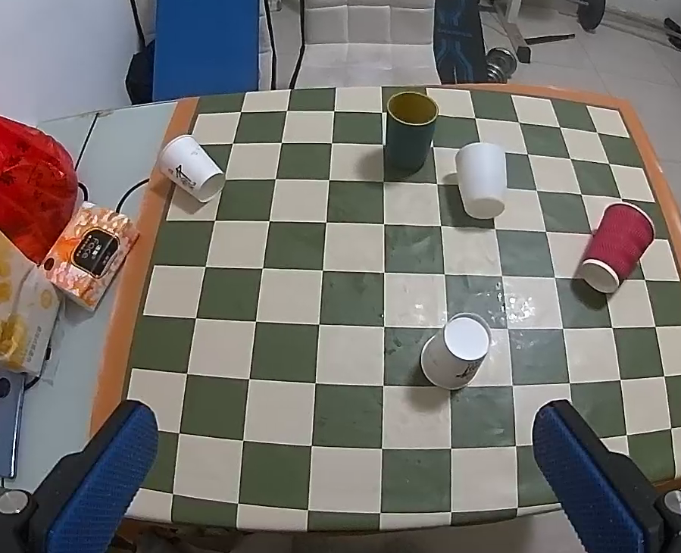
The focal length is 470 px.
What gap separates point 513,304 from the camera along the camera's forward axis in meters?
0.60

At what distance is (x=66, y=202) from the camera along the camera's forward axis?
658mm

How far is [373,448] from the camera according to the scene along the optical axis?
0.52 metres

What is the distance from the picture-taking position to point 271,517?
1.591 ft

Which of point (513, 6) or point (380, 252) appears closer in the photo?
point (380, 252)

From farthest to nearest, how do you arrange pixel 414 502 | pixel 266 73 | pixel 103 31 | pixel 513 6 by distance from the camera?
1. pixel 513 6
2. pixel 266 73
3. pixel 103 31
4. pixel 414 502

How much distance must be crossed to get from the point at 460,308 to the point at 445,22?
1.73 metres

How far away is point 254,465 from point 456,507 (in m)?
0.24

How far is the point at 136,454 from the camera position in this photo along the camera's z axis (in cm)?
9.8

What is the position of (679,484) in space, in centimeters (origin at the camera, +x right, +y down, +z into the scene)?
(52.5, 32.7, 52.3)

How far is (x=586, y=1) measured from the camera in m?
2.08

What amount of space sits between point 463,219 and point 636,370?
34.1 cm

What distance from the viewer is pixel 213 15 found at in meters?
1.11

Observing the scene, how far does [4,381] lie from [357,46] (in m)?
1.32

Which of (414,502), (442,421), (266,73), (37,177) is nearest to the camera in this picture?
(414,502)

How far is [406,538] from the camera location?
1.06m

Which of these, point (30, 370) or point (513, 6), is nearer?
point (30, 370)

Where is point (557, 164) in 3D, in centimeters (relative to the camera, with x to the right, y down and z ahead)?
(37.2, -19.0, 71.6)

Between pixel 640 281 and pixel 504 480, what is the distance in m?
0.38

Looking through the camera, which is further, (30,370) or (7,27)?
(7,27)

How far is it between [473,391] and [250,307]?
30.9cm

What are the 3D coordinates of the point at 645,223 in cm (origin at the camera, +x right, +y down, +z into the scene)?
(44.0, -7.5, 56.3)

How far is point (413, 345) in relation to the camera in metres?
0.58
